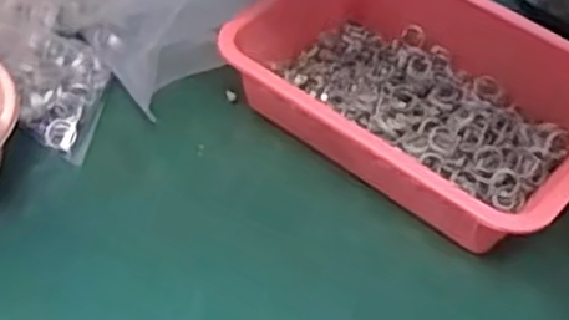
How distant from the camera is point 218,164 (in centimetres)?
72.6

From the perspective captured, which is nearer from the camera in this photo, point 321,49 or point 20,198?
point 20,198

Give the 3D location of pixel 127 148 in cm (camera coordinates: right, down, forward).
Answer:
(-13.6, -1.0, 72.1)

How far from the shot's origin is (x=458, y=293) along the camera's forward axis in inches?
25.81

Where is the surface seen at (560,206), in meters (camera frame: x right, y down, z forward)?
(0.196, 0.032, 0.630)

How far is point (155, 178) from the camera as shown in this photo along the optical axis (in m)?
0.707

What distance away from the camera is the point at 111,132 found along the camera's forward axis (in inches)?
28.68

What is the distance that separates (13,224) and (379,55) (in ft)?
1.209

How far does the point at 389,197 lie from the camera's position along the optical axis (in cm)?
71.6

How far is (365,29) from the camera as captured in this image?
84.3cm

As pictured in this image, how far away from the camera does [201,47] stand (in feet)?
2.559

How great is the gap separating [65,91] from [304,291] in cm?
27.3

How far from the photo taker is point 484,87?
778mm

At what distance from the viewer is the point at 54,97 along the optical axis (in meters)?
0.720

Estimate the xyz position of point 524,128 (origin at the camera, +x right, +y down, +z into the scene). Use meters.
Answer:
(0.205, -0.027, 0.752)

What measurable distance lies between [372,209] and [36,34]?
1.126 ft

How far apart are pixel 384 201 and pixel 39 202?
286 mm

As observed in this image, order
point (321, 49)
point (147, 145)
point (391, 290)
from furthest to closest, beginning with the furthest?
point (321, 49)
point (147, 145)
point (391, 290)

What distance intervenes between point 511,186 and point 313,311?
201 mm

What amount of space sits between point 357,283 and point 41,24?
37.2cm

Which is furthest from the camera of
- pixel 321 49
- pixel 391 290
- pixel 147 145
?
pixel 321 49

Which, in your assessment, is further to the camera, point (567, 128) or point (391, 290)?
point (567, 128)

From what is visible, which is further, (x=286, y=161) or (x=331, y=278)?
(x=286, y=161)
